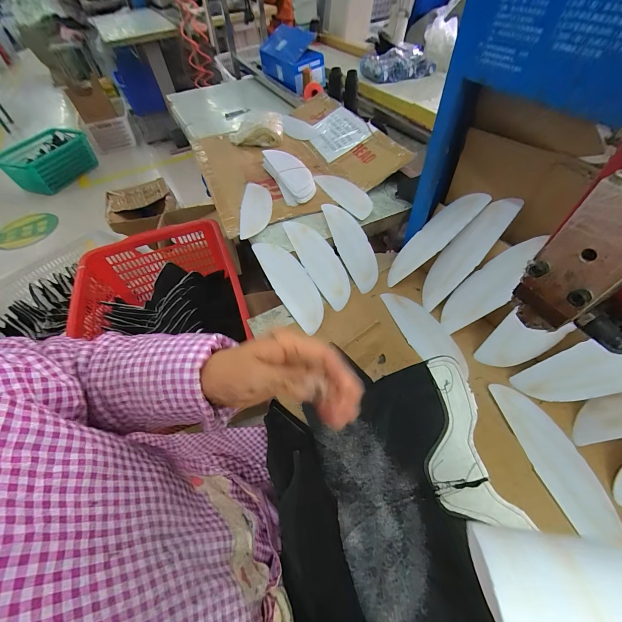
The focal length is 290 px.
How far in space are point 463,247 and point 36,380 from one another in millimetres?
592

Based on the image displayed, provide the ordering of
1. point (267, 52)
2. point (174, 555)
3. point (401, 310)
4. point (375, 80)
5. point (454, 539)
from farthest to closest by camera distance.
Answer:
point (267, 52), point (375, 80), point (401, 310), point (454, 539), point (174, 555)

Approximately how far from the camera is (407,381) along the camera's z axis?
356mm

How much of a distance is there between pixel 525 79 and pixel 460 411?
0.37m

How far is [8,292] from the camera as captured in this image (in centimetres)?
106.2

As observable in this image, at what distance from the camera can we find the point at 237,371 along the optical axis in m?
0.23

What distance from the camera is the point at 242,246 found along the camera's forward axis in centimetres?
149.0

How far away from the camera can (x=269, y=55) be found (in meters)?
1.18

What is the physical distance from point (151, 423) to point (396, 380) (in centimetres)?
27.7

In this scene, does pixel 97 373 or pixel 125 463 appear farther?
pixel 97 373

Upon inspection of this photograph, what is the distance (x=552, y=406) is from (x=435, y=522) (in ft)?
0.89

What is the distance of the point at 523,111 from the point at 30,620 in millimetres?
671

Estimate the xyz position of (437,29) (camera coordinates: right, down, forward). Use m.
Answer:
(0.411, -0.912, 0.945)

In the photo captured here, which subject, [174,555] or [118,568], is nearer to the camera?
[118,568]

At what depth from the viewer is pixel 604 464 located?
1.251ft

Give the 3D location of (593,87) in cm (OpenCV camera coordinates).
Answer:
(28.4, -22.4, 29.3)

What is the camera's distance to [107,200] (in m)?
1.63

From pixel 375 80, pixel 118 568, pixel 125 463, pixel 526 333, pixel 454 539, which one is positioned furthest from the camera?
pixel 375 80

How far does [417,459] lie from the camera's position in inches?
12.92

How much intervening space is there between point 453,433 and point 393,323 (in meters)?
0.24

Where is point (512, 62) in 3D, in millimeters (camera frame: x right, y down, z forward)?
(224, -277, 324)

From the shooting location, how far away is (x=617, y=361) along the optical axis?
1.209ft

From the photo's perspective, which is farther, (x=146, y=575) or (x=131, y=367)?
(x=131, y=367)
